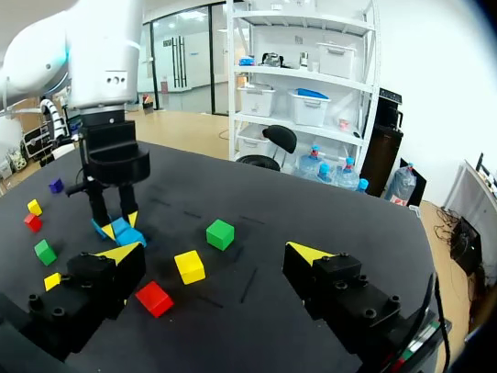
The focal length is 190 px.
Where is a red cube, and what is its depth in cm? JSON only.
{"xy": [151, 296], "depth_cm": 18.1}
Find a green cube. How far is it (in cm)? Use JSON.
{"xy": [220, 231], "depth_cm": 27.0}
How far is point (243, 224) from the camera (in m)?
0.320
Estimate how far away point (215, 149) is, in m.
2.334
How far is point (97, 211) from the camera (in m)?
0.231
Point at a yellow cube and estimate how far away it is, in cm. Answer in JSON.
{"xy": [190, 265], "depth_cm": 22.0}
